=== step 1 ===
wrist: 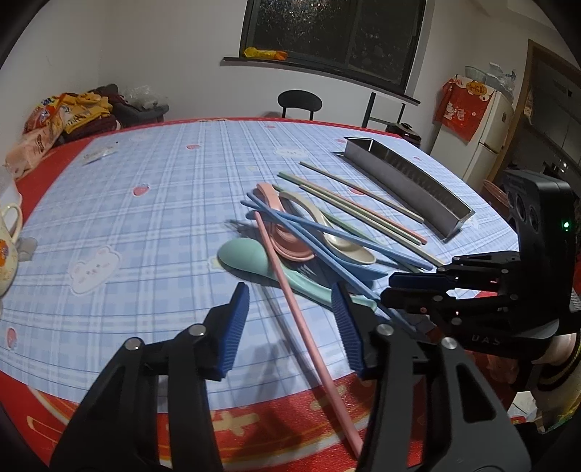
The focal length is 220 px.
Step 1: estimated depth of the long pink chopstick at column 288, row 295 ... 160 millimeters
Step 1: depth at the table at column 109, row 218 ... 207 millimeters
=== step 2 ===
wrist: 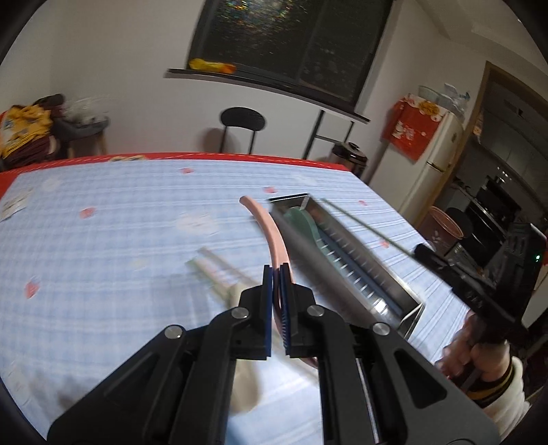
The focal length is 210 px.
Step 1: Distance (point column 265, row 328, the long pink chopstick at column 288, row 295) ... 32 millimeters
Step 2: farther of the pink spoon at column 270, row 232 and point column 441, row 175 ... Point column 441, row 175
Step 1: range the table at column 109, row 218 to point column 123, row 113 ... 839 millimeters
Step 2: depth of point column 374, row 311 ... 216 millimeters
